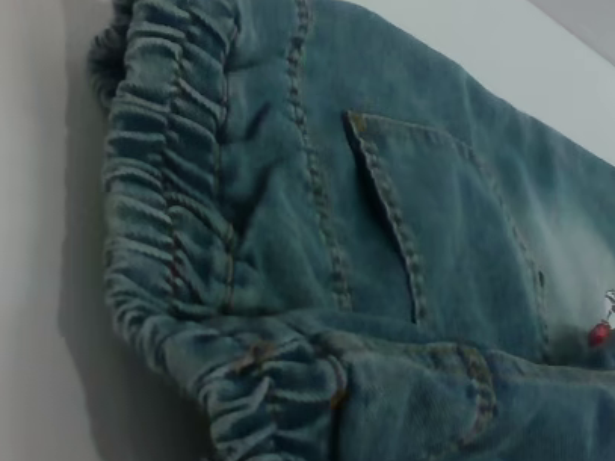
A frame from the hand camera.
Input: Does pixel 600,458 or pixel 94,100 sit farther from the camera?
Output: Pixel 600,458
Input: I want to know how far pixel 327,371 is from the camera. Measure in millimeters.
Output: 213 millimetres
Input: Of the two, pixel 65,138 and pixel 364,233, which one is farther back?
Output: Pixel 364,233
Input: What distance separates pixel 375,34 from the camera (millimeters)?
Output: 361 millimetres
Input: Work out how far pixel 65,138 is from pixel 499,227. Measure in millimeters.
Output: 224 millimetres
